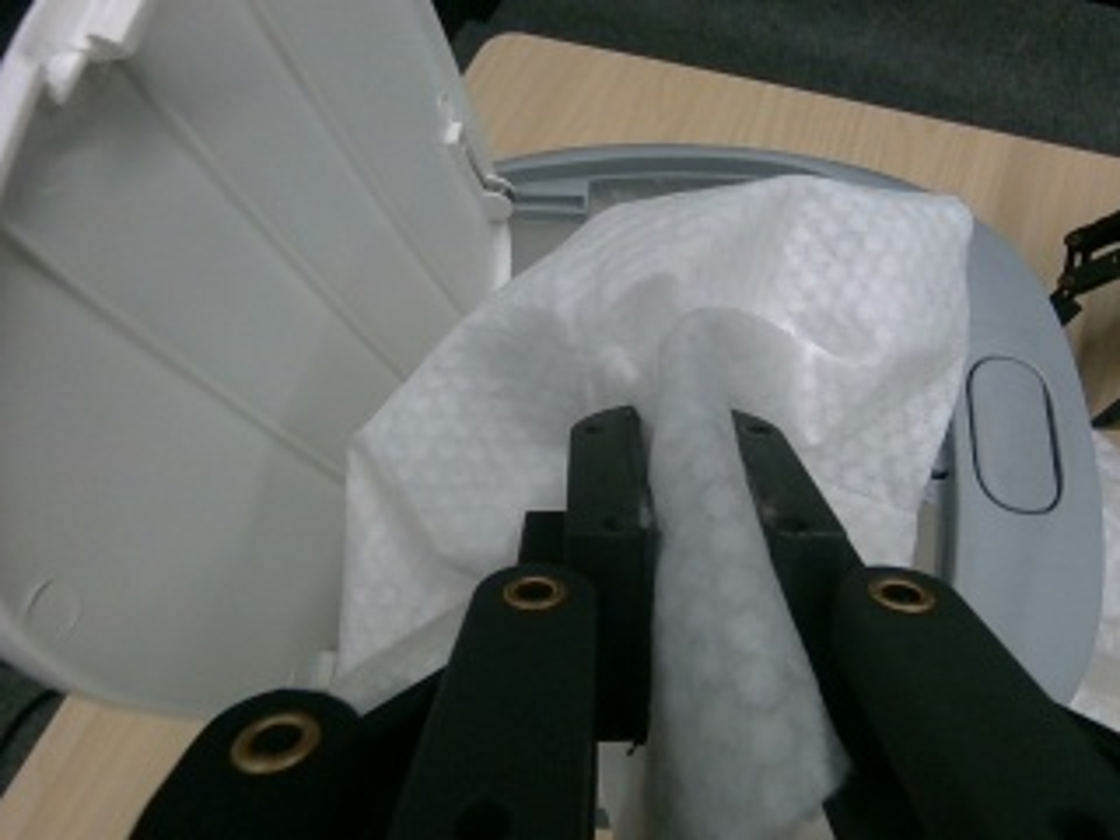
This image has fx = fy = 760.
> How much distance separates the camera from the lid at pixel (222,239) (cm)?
12.8 cm
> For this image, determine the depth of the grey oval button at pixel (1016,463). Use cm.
18.3 cm
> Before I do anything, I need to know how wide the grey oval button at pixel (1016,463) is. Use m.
0.020 m
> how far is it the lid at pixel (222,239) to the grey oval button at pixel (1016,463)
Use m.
0.178 m
